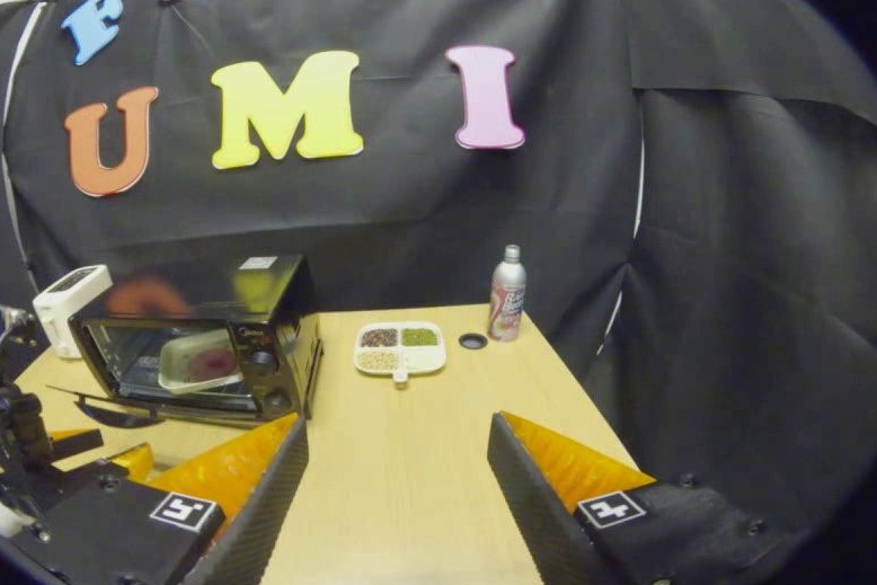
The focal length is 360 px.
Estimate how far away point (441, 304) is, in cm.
87.4
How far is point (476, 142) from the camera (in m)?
0.721
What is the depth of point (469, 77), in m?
0.660
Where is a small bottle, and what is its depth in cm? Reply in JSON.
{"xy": [506, 289], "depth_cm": 59.8}
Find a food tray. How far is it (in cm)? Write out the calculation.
Position in the image: (421, 360)
Endpoints: (354, 349), (444, 346)
Apparent size = √((444 - 354)² + (349 - 346)²) = 90 px
True size ≈ 15.8 cm
Depth = focal length · true size / apparent size = 360 · 15.8 / 90 = 63.2 cm
